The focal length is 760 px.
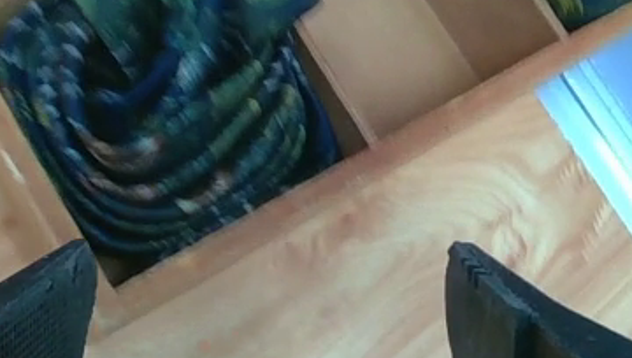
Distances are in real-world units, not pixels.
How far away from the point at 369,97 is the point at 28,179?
129 mm

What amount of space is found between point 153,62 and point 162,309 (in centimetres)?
7.9

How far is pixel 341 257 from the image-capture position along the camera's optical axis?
0.828 feet

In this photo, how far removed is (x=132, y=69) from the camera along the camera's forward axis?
0.188m

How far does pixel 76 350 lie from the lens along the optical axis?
0.439ft

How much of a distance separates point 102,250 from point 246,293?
0.059 m

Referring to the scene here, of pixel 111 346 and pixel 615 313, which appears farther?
pixel 615 313

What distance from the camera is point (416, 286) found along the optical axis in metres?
0.258

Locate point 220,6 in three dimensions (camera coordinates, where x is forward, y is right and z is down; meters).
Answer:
(0.187, -0.024, -0.043)

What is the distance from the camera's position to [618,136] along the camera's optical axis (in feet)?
1.102

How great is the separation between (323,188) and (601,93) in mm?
188

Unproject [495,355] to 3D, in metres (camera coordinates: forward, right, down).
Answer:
(0.110, 0.026, 0.025)

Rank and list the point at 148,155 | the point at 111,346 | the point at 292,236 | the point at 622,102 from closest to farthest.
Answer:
the point at 148,155, the point at 111,346, the point at 292,236, the point at 622,102

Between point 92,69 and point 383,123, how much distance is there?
11.2 cm

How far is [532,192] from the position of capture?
0.940 ft

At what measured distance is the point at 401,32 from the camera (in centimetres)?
28.1

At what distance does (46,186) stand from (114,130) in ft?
0.069

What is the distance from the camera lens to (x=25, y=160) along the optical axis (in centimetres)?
17.8

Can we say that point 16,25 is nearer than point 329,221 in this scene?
Yes

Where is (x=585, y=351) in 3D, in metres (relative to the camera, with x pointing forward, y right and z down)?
(0.091, 0.032, 0.021)

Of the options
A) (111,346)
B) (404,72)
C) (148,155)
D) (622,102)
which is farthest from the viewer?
(622,102)

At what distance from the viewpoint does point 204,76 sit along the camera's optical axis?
188mm
